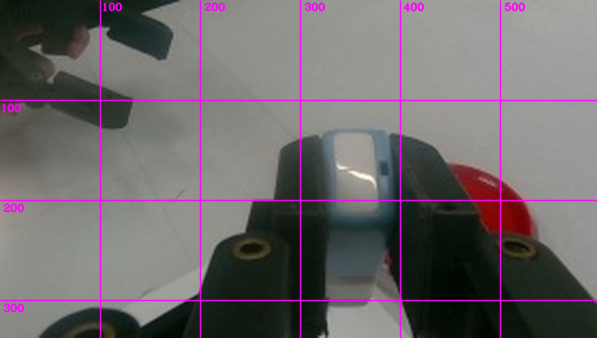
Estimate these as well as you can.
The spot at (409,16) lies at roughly 0.403 meters from the camera.
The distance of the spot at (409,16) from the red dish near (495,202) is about 0.235 meters.
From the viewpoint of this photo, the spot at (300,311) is 0.079 meters away.
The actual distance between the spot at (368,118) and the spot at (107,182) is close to 0.172 meters.
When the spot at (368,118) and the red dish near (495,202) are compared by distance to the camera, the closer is the red dish near (495,202).
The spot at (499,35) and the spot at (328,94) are 0.152 meters apart.
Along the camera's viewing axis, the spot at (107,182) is 0.297 meters out.
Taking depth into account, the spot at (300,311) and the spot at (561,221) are 0.196 meters apart.
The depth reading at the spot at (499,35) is 0.361 meters.
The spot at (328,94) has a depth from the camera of 0.331 meters.
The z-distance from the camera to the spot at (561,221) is 0.226 meters.
